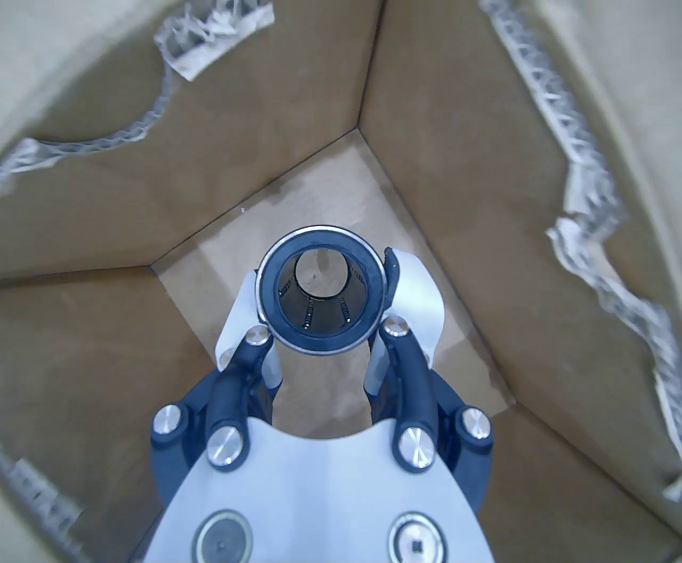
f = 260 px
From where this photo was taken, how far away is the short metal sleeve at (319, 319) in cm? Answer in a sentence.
The depth at the short metal sleeve at (319, 319) is 11.0 cm.
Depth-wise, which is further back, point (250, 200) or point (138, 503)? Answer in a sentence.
From the camera's viewpoint, the farther of point (250, 200) and point (138, 503) is point (250, 200).
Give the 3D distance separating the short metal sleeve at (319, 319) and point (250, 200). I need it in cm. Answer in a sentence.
The estimated distance from point (250, 200) to the short metal sleeve at (319, 319) is 14.5 cm.
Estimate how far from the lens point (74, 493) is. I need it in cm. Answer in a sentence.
Seen from the camera, point (74, 493) lies at a depth of 9.2 cm.
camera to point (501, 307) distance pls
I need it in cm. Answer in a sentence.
The depth of point (501, 307) is 15.7 cm.
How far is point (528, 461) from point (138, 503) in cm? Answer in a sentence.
Measured in 3D, the distance from point (528, 461) to point (138, 503) is 25.1 cm.
